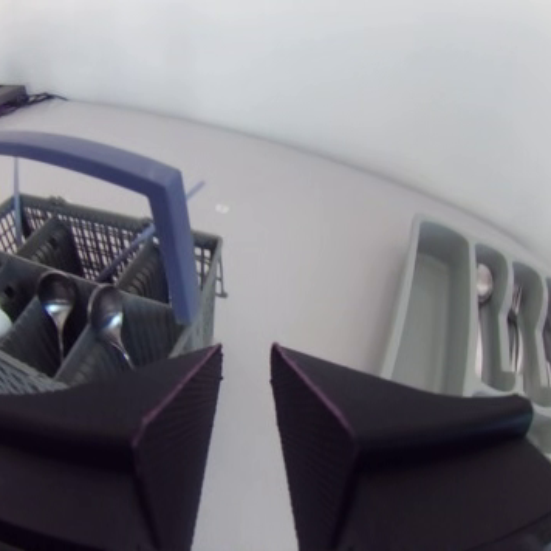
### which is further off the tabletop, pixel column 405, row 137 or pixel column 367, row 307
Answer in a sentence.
Of pixel column 405, row 137 and pixel column 367, row 307, pixel column 405, row 137 is higher.

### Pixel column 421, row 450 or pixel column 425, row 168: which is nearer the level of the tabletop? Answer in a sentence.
The one that's lower is pixel column 425, row 168.

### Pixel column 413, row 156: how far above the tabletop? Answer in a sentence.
Relative to the tabletop, the height of pixel column 413, row 156 is 0.059 m.

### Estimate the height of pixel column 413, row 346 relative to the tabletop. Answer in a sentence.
Relative to the tabletop, the height of pixel column 413, row 346 is 0.000 m.

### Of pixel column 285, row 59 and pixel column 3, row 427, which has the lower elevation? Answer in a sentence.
Of pixel column 285, row 59 and pixel column 3, row 427, pixel column 285, row 59 is lower.

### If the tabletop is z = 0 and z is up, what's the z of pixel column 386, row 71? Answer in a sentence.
Measured up from the tabletop, pixel column 386, row 71 is at 0.199 m.

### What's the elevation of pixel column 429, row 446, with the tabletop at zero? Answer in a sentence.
Measured up from the tabletop, pixel column 429, row 446 is at 0.242 m.

